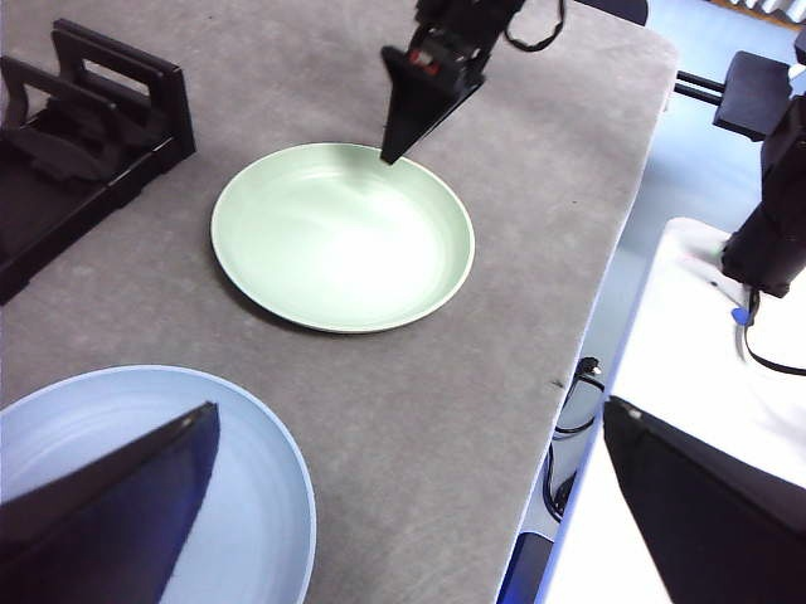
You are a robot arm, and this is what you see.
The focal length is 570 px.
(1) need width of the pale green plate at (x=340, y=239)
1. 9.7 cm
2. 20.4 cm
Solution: 2. 20.4 cm
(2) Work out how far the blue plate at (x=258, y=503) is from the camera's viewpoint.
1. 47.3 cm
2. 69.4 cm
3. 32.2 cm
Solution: 3. 32.2 cm
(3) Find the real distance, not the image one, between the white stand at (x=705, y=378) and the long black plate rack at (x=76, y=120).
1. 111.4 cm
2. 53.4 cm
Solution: 2. 53.4 cm
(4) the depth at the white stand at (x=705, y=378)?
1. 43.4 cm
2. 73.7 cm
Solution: 1. 43.4 cm
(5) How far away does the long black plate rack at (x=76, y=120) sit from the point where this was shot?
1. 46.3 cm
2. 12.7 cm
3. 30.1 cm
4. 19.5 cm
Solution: 1. 46.3 cm
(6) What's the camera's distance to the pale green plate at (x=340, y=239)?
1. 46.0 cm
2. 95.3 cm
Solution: 1. 46.0 cm
